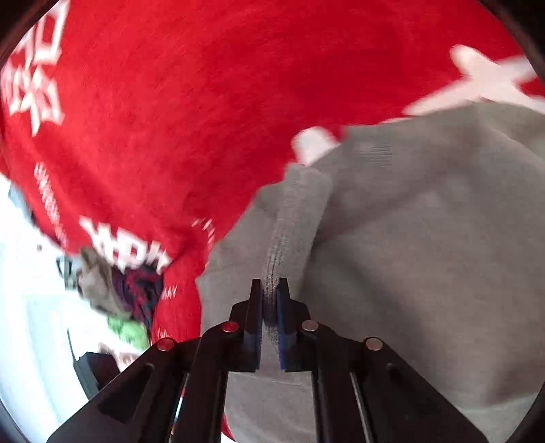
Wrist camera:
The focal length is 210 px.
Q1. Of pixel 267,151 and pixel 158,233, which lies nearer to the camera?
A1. pixel 267,151

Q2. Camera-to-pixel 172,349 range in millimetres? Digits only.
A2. 61

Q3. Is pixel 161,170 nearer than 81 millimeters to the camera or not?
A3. No

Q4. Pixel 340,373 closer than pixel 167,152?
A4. Yes

